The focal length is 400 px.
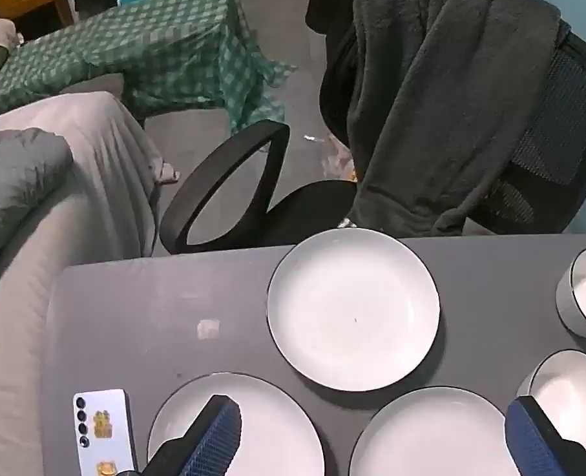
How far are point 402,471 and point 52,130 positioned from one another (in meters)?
1.088

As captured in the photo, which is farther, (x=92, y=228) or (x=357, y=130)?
(x=92, y=228)

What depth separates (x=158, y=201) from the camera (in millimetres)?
1307

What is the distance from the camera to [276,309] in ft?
1.255

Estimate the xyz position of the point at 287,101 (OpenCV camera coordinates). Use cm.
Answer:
(-3.7, -54.2, 151.4)

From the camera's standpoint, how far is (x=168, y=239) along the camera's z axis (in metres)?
0.546

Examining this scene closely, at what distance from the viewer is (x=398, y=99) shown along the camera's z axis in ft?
1.789

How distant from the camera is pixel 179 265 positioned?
0.440 meters

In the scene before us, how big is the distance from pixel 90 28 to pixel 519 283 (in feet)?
5.748

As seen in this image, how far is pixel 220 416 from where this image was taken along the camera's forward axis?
0.328 ft

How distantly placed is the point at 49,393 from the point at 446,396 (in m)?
0.434

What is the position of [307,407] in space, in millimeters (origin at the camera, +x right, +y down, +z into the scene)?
(10, 162, 358)

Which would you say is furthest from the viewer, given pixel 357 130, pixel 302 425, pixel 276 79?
pixel 276 79

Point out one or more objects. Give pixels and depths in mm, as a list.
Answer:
- white phone (106, 439): 343 mm
- grey counter (167, 310): 414 mm

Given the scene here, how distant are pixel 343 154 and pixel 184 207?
28.30 inches

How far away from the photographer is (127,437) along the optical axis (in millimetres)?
345

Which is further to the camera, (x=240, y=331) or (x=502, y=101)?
(x=502, y=101)

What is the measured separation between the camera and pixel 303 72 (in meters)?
1.604
